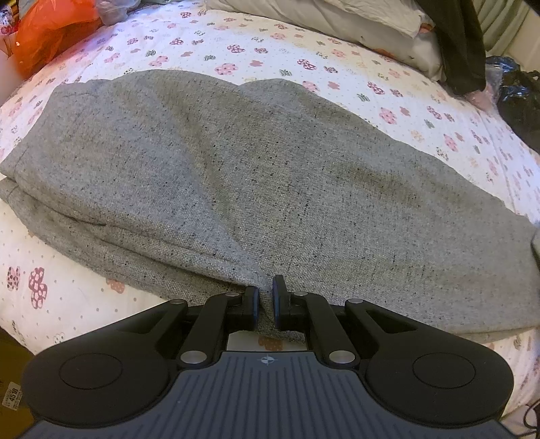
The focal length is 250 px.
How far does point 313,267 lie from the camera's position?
15.3 centimetres

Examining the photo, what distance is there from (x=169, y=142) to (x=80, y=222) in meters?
0.087

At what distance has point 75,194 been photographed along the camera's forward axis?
133 mm

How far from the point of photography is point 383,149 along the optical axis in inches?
8.30

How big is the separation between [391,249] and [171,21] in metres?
0.585

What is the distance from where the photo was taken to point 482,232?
198mm

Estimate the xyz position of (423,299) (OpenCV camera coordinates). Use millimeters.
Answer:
(115, 55, 153)

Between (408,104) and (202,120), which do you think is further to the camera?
(408,104)

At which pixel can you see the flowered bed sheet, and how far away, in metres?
[256,57], 0.311 metres

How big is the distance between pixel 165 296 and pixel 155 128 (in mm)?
123

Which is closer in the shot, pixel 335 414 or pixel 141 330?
pixel 335 414

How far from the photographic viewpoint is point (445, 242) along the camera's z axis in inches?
7.22

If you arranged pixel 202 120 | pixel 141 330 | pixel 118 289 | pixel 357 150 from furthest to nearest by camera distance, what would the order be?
pixel 357 150 > pixel 202 120 > pixel 118 289 > pixel 141 330

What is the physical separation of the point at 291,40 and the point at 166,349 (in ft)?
1.567

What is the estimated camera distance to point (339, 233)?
17.3cm

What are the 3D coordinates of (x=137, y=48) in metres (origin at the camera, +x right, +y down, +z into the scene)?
(-0.224, -0.304, 0.310)

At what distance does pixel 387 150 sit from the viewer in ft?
0.692

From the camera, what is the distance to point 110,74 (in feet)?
0.879

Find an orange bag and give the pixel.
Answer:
[50,30]
